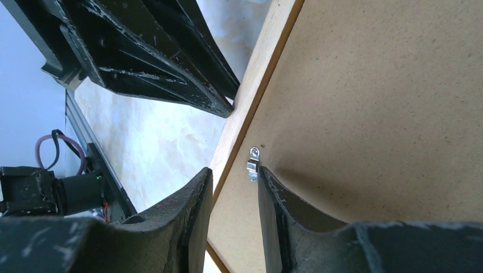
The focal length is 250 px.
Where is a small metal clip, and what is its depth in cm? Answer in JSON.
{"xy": [252, 164], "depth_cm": 16.2}
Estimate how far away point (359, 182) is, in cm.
11.7
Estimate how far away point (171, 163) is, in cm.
27.0
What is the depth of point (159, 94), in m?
0.16
